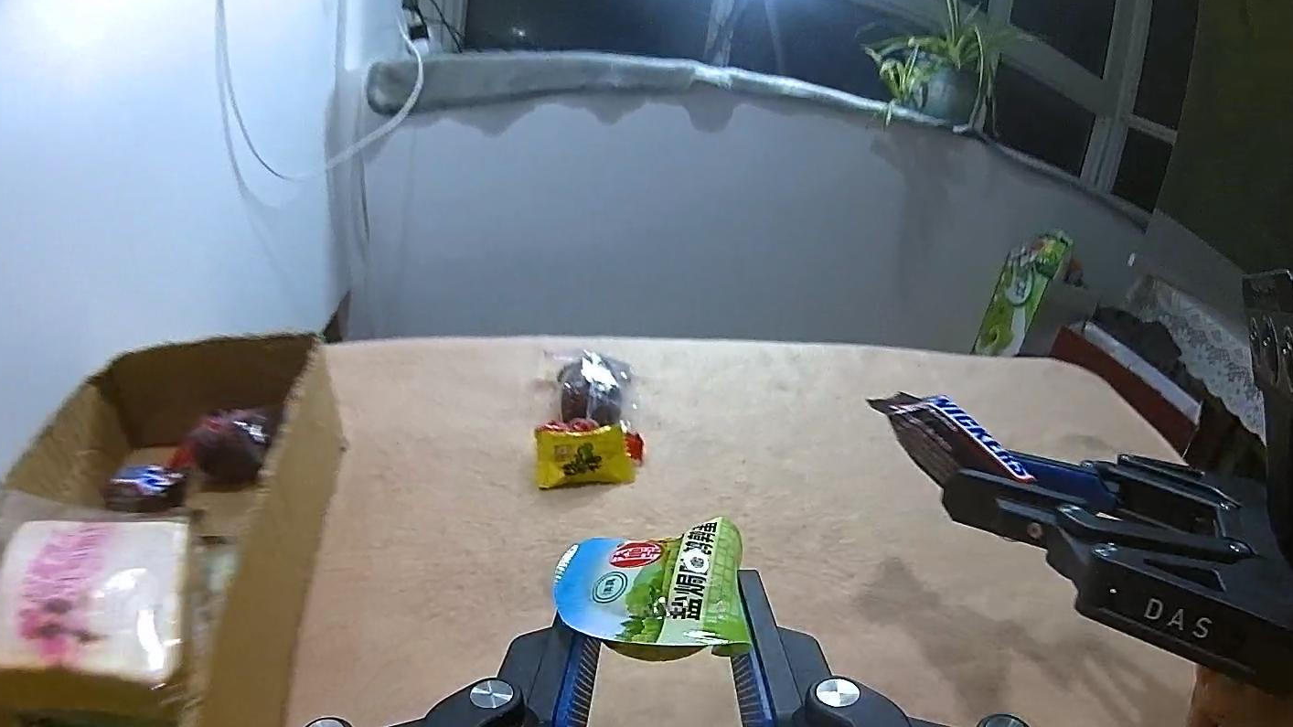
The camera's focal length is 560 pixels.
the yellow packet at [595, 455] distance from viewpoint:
10.6 inches
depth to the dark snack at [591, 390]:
11.2 inches
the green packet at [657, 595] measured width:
1.3 inches
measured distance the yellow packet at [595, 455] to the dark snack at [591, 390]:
1.5 inches
